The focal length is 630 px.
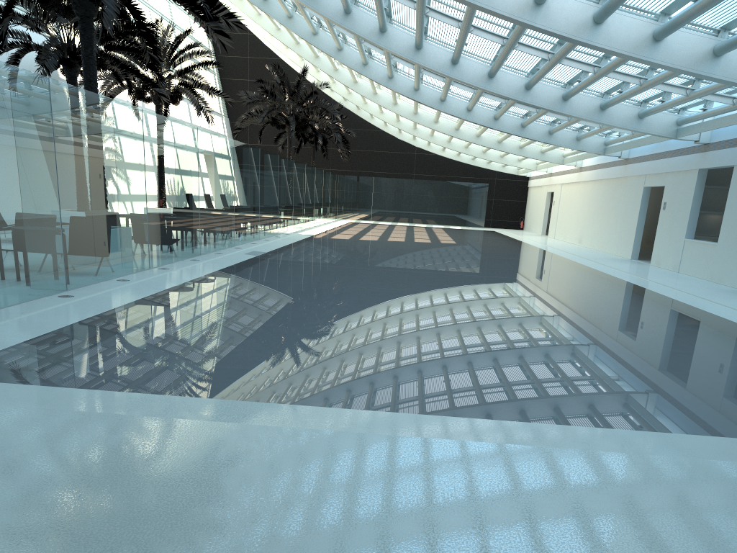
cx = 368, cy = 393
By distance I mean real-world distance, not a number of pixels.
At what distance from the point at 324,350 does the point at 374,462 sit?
290cm

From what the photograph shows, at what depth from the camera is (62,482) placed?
3165 millimetres

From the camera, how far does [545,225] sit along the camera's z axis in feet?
113

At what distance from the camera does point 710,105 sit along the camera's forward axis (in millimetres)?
14004

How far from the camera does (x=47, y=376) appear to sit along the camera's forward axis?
16.4 ft

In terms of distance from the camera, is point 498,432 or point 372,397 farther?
point 372,397

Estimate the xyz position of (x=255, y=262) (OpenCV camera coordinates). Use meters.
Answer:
(-2.48, -2.86, 13.72)

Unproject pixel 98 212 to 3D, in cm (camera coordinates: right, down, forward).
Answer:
(-399, -267, 928)

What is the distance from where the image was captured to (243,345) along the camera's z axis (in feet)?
20.9

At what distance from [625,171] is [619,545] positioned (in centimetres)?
2181

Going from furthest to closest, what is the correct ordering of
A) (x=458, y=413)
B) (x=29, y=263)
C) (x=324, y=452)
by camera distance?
1. (x=29, y=263)
2. (x=458, y=413)
3. (x=324, y=452)

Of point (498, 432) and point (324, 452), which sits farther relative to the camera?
point (498, 432)

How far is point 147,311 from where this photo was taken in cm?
777

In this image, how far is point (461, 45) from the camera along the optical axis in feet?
44.5

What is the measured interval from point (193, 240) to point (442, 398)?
1006 cm

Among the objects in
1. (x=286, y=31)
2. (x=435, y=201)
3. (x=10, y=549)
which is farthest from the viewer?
(x=435, y=201)

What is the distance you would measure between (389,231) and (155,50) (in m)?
18.0

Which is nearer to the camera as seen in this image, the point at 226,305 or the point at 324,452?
the point at 324,452

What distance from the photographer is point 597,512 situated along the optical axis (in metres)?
3.19

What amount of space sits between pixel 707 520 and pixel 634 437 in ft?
4.15

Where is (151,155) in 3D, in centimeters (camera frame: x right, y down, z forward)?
(-380, -417, 1098)

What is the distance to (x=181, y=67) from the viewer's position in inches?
1256

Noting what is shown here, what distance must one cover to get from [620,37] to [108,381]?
9339 millimetres
